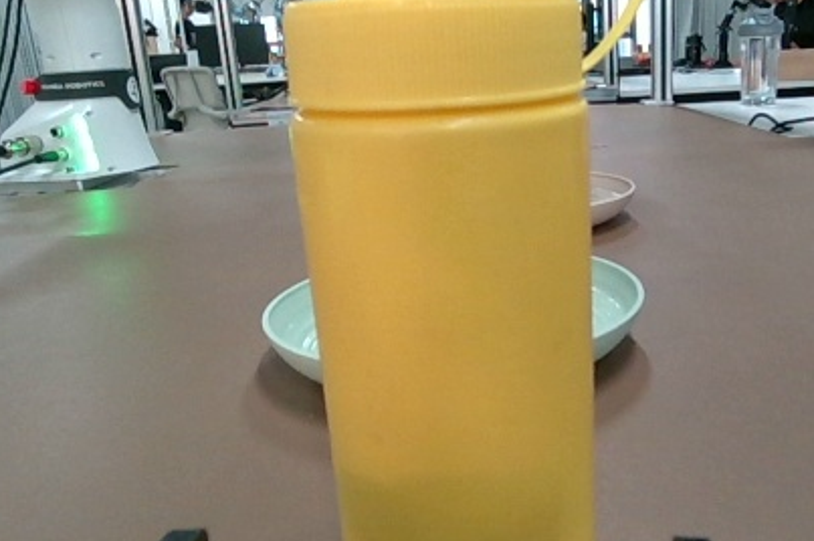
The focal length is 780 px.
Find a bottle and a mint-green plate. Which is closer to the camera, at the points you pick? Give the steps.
Bottle: pixel (439, 156), depth ≈ 14.2 cm
Mint-green plate: pixel (619, 291), depth ≈ 43.0 cm
Depths: 14.2 < 43.0
Answer: bottle
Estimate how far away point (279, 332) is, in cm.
39.0
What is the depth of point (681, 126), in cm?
131.5
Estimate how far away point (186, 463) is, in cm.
31.2
